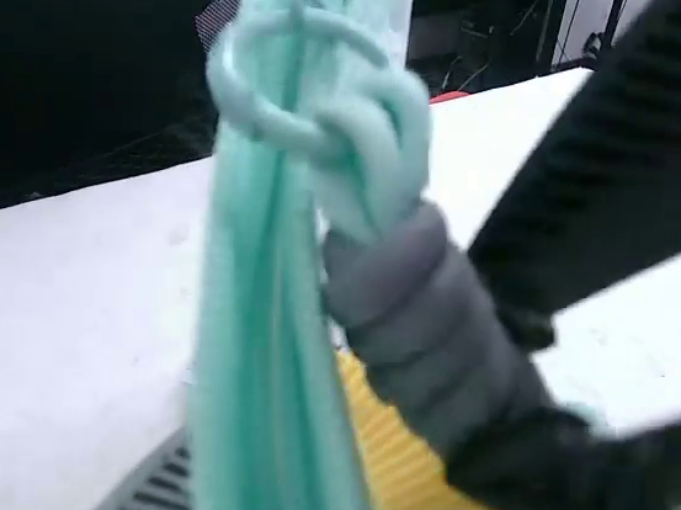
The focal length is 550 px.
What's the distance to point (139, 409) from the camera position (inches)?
11.5 in.
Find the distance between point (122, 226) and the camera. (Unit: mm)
408 mm.
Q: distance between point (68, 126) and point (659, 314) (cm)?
54.2 cm.
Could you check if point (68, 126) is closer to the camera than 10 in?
No.
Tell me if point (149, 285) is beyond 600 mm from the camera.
No.
